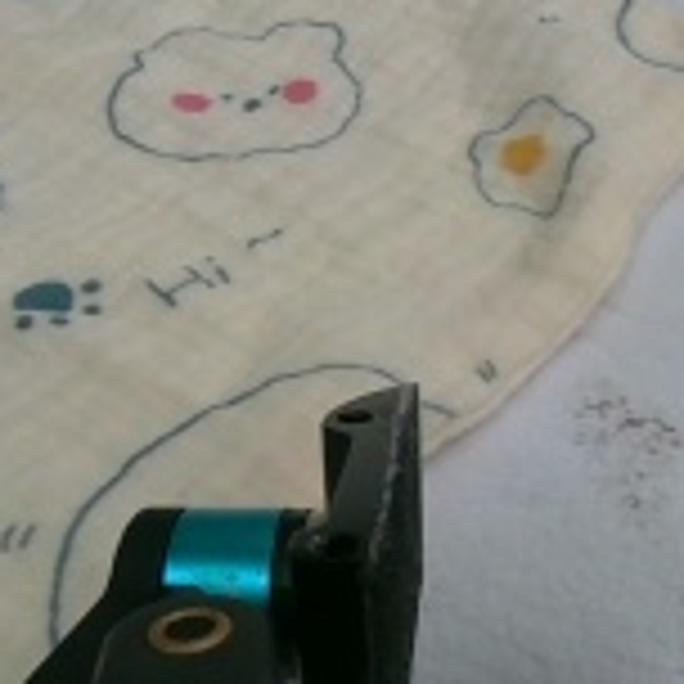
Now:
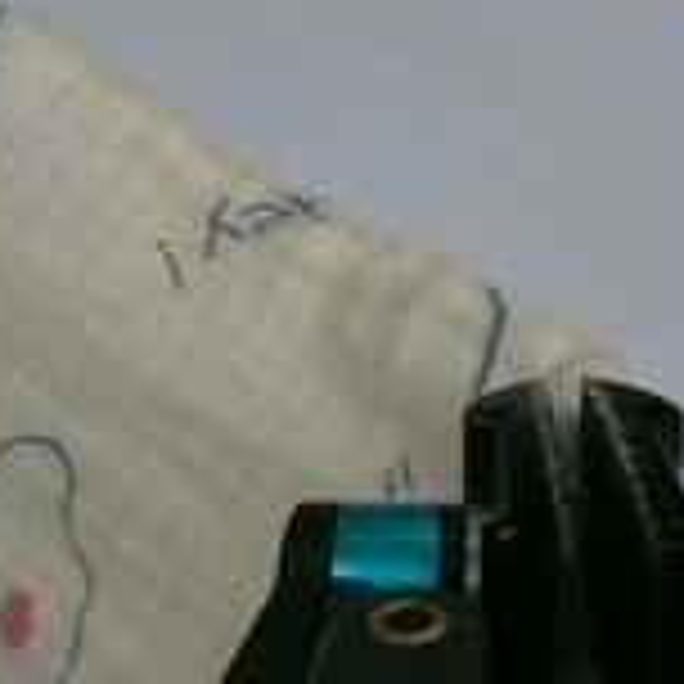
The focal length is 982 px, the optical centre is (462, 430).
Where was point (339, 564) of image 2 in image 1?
on the gripper
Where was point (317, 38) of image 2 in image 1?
out of view
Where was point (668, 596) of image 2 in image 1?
on the gripper
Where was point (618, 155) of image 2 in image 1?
out of view
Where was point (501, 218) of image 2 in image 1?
out of view
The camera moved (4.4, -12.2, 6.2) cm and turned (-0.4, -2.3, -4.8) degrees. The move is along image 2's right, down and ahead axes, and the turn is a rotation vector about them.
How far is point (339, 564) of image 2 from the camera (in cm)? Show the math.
Match in image 1: it moves with the camera, so can't triangulate
Depth by eye ≈ 8.2 cm
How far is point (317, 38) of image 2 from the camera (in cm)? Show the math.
Match in image 1: out of view, so can't triangulate
Depth by eye ≈ 26.1 cm
